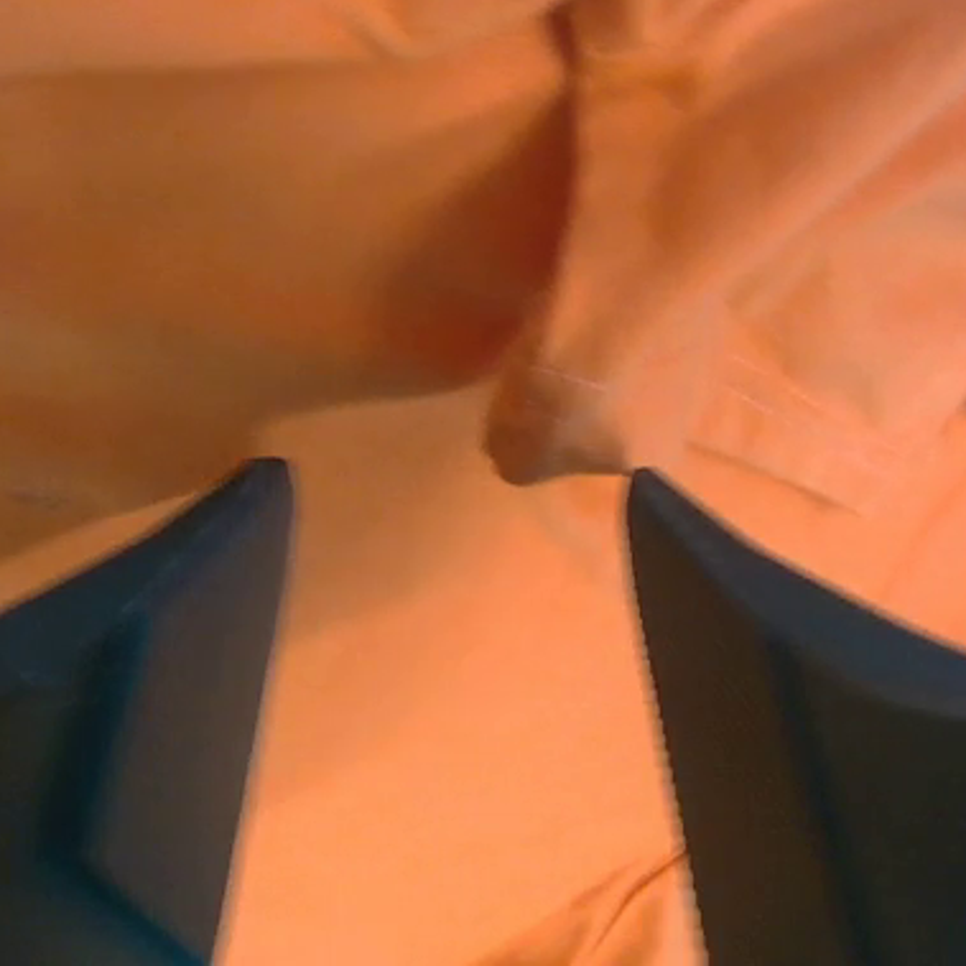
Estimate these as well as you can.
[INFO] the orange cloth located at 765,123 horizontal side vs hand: right
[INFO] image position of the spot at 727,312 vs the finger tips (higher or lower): higher
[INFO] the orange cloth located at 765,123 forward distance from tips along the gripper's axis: 0.043 metres
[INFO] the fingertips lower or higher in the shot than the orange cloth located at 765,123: lower
